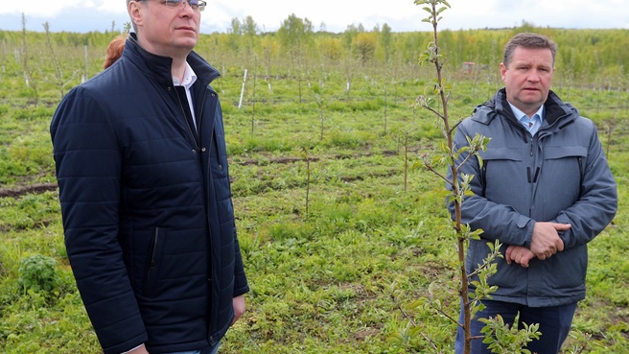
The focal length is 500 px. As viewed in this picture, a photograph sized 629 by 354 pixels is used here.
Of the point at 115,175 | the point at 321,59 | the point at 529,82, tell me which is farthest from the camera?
the point at 321,59

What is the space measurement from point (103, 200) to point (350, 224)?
487 cm

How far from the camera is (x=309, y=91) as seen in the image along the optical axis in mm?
19619

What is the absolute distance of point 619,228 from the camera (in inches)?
259

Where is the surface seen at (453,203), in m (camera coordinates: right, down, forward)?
(0.64, 0.12, 2.32)

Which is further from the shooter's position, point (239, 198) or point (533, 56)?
point (239, 198)

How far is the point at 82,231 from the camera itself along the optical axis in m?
1.63

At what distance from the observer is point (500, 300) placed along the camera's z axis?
8.17 feet

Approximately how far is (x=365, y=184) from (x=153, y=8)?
6.52 meters

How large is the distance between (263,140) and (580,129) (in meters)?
8.18

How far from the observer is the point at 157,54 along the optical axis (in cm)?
187

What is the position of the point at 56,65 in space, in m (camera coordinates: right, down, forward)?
(-6.14, -2.64, 11.98)

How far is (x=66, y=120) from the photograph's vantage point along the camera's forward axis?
1.66 metres

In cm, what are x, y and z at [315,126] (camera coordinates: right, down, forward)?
(4, -126, 1242)

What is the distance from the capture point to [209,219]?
6.17 feet

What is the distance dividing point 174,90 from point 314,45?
119 feet

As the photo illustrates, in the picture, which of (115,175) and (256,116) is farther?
(256,116)

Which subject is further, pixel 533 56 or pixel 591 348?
pixel 591 348

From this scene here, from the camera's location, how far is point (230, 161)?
357 inches

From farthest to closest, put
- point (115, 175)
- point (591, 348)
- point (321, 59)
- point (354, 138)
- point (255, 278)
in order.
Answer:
point (321, 59) → point (354, 138) → point (255, 278) → point (591, 348) → point (115, 175)

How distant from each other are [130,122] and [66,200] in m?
0.33

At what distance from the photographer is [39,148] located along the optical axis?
8900 mm

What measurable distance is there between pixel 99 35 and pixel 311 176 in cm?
4840
